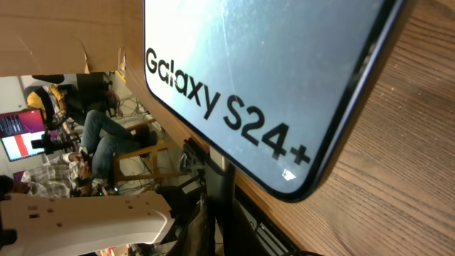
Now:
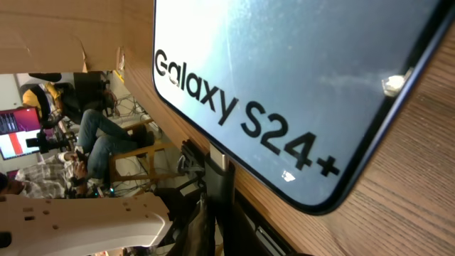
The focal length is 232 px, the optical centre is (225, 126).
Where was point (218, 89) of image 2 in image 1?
[202, 84]
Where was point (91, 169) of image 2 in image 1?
[95, 169]
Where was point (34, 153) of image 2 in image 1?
[39, 155]
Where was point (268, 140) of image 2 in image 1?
[248, 132]
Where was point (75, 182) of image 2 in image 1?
[80, 182]
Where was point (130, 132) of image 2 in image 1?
[133, 132]
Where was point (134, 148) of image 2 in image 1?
[138, 148]
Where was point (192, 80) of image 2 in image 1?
[179, 76]
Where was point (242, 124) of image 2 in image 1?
[225, 118]
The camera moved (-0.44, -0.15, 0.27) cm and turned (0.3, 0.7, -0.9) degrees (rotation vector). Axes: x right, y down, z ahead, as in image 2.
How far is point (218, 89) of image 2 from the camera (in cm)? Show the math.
In image 1: (202, 84)
Lens distortion: small
Corrected for the turn = (202, 84) rotated by (-0.3, -0.7, 0.9) degrees = (200, 85)
Shift in x = 200 − 218 = -18 px
Pixels from centre = 200 − 225 = -25 px
Depth = (focal length × move right − pixels from centre × move ahead) ÷ shift = (232 × (-0.44) − (-25) × 0.27) ÷ (-18) = (-102.08 − (-6.75)) ÷ (-18) = -95.33 ÷ (-18) = 5.3 cm
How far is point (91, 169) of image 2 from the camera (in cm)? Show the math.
In image 1: (95, 169)
Lens distortion: small
Corrected for the turn = (95, 169) rotated by (-0.3, -0.7, 0.9) degrees = (90, 168)
Shift in x = 90 − 91 = -1 px, too small to triangulate
Depth ≈ 176.2 cm
